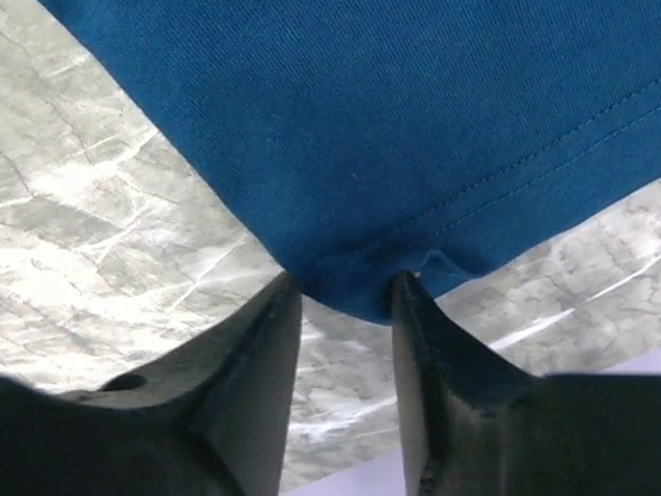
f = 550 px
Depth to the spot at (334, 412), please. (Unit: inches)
Estimated at 7.8 inches.

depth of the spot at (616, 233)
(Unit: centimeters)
The depth is 15.0 centimeters.

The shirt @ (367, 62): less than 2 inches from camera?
No.

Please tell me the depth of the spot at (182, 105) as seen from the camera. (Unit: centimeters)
About 11.3 centimeters.

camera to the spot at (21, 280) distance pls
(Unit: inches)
5.7 inches or so.

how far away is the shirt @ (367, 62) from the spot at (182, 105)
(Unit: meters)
Best guess: 0.039 meters.

